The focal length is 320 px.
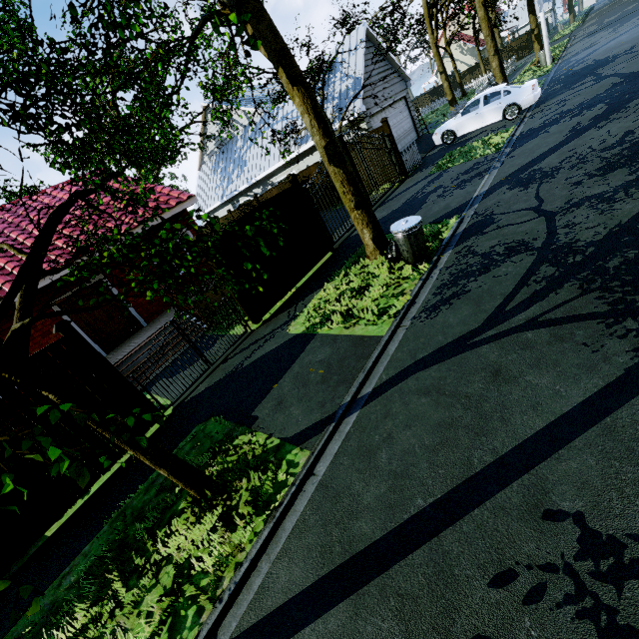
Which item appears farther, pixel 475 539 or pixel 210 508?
pixel 210 508

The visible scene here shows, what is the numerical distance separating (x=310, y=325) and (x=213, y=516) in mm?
3832

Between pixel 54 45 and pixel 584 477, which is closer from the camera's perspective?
pixel 584 477

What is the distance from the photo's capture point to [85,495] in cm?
578

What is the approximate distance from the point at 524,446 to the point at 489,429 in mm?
338

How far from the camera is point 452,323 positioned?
4.82 m

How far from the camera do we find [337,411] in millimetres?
4445

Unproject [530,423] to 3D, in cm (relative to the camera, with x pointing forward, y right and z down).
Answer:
(305, 201, 99)

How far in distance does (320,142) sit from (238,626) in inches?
310

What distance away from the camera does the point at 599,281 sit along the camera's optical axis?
4066 mm

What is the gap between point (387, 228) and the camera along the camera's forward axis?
992 centimetres

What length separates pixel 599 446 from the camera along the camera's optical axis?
103 inches

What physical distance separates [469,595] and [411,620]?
0.46 metres

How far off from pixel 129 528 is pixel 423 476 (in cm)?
420

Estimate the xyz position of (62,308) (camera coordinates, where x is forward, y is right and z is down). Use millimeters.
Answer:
(10008, -8053, -360)

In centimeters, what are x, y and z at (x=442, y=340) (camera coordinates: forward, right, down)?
(462, 178, 31)

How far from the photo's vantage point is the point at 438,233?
792 centimetres

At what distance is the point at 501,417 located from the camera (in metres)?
3.24

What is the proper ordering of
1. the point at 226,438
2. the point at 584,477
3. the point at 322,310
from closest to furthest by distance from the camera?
1. the point at 584,477
2. the point at 226,438
3. the point at 322,310

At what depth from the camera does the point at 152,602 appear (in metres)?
3.45

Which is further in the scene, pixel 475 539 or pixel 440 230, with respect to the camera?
pixel 440 230

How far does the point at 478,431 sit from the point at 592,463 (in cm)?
89

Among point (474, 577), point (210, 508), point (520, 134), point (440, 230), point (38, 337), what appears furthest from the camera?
point (520, 134)
